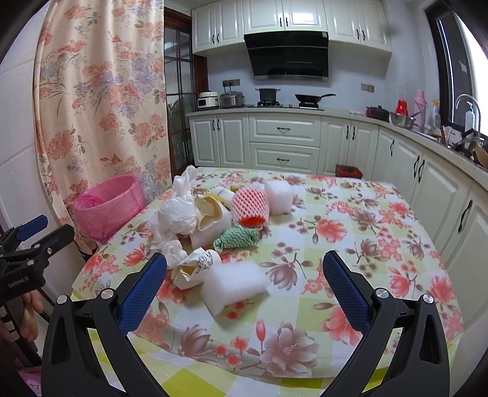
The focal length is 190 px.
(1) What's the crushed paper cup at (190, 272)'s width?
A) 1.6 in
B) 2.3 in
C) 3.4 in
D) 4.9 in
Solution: A
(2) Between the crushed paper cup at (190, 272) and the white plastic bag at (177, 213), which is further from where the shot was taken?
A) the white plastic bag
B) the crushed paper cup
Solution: A
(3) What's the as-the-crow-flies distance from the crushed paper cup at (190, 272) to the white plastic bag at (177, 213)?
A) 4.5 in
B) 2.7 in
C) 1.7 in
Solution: A
